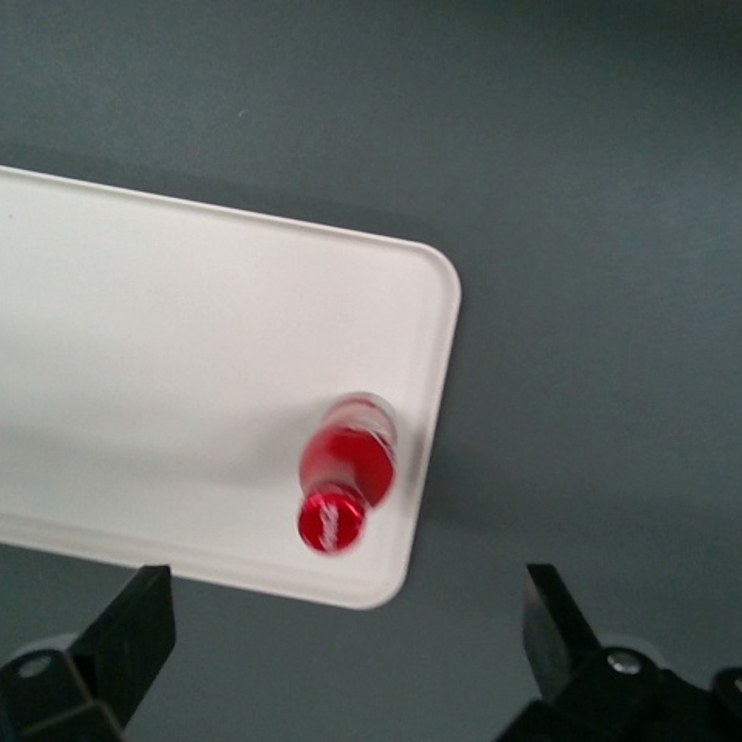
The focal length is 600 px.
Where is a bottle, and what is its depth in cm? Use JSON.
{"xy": [342, 470], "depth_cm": 28.4}
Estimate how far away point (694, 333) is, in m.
0.420
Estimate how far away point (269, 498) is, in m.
0.436
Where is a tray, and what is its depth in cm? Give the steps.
Position in the image: (108, 356)
Edge pixels: (130, 565), (197, 203)
Size in pixels = sqrt((197 - 130)^2 + (565 - 203)^2) = 368 px
Actual size: about 27.0 cm
Distance = focal length * actual size / size in pixels = 600 * 27.0 / 368 = 44.0 cm
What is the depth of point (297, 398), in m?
0.427
